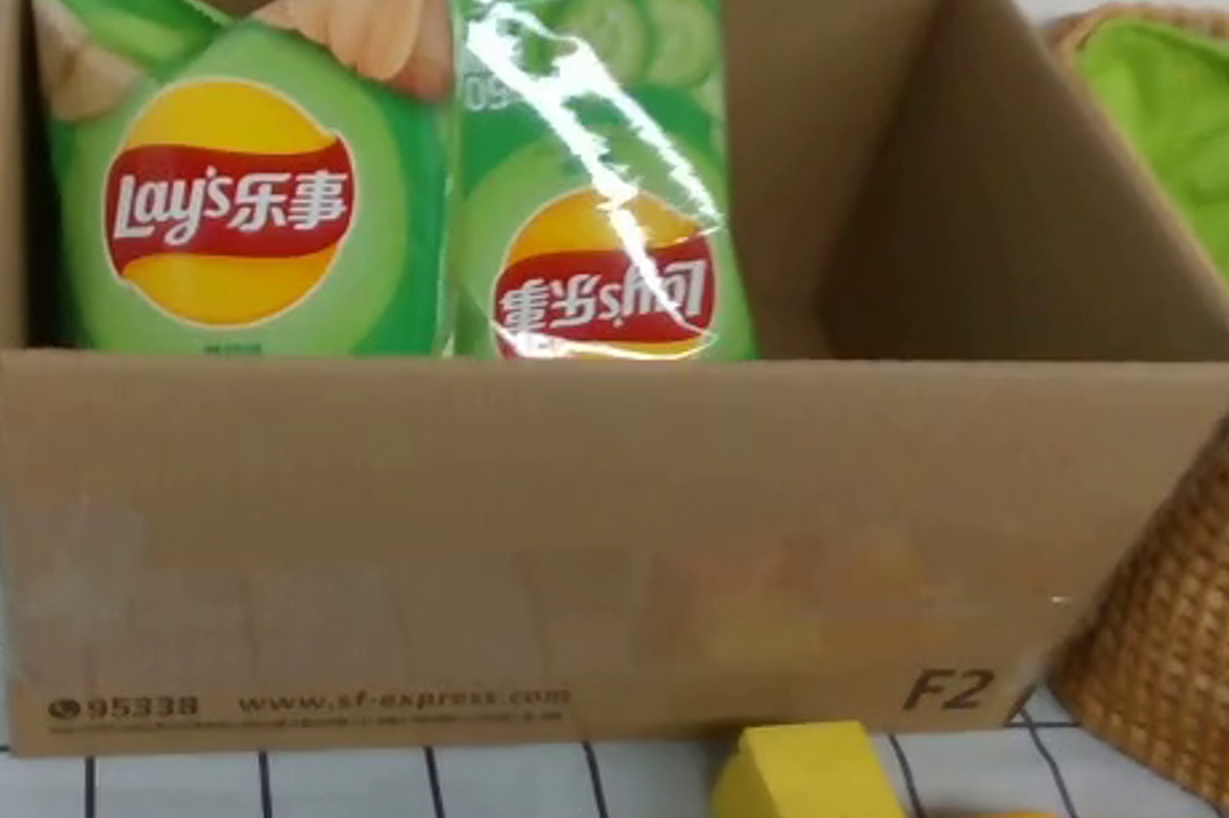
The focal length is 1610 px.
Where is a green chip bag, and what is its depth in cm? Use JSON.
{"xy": [254, 166], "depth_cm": 43.9}
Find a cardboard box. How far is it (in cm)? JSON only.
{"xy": [278, 552], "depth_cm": 40.4}
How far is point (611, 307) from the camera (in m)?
0.475
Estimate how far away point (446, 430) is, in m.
0.374
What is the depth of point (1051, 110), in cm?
47.6
